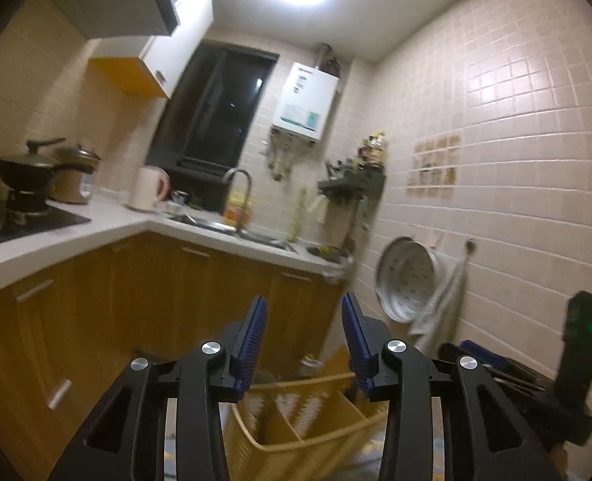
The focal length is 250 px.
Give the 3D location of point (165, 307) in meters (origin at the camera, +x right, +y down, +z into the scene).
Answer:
(-0.676, 0.342, 1.102)

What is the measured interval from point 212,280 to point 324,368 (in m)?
0.695

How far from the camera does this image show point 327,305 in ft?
4.185

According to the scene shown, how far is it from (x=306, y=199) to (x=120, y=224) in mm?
1245

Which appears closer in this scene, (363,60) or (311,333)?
(311,333)

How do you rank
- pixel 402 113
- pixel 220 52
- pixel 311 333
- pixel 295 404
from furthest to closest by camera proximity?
pixel 220 52 → pixel 311 333 → pixel 402 113 → pixel 295 404

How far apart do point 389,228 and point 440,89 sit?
2.224ft

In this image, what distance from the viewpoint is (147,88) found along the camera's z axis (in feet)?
3.409

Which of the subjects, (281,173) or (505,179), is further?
(281,173)

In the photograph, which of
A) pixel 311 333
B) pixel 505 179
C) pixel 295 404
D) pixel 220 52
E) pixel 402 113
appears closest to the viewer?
pixel 295 404

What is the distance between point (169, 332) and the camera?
1.130m

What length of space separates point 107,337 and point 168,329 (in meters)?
0.413

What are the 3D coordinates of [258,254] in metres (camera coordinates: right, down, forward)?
(-0.179, 0.066, 1.152)

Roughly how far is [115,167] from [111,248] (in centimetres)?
85.7

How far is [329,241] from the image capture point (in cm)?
157.7

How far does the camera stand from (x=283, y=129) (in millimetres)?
1521

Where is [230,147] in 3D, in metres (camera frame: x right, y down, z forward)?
(-0.470, -0.666, 1.628)

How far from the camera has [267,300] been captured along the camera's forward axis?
1.205 m

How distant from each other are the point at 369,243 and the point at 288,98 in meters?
1.124

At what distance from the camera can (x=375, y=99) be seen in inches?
55.02

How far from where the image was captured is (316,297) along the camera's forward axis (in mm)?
1253

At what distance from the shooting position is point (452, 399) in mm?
60
